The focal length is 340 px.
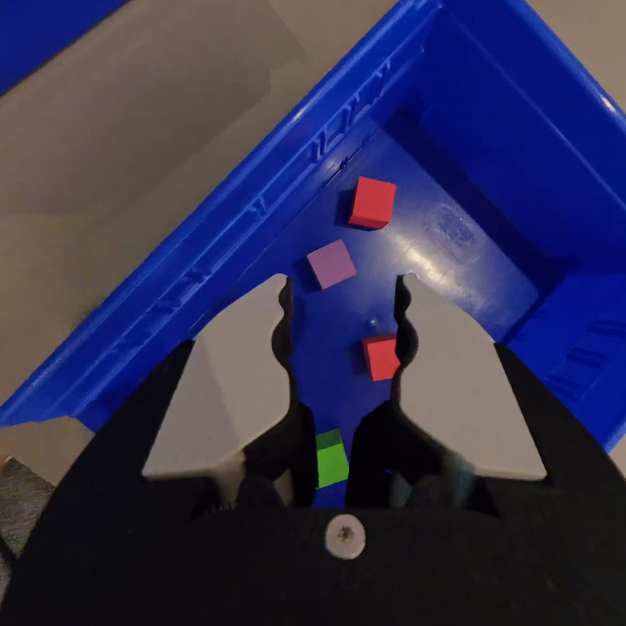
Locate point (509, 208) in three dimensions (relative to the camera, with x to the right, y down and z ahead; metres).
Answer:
(0.146, -0.078, 0.235)

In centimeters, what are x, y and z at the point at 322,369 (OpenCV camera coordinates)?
(0.9, 4.0, 24.9)

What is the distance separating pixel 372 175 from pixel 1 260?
252 mm

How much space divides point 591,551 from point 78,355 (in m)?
0.17

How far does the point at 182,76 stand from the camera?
234 mm

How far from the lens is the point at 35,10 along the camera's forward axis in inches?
7.82

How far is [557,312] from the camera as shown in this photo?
229 millimetres

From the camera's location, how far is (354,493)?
0.822ft

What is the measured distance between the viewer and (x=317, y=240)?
242 millimetres

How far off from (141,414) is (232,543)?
3.7cm

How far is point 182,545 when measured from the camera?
0.05 metres

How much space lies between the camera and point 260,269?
24.3 centimetres

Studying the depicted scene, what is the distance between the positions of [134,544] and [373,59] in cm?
18.7

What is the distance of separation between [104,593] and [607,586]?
6.8 cm

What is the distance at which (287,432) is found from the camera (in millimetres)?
73

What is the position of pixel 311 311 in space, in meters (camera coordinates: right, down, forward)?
(0.002, -0.002, 0.246)

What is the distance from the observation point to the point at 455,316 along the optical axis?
9.9 cm

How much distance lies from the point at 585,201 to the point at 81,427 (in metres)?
0.35
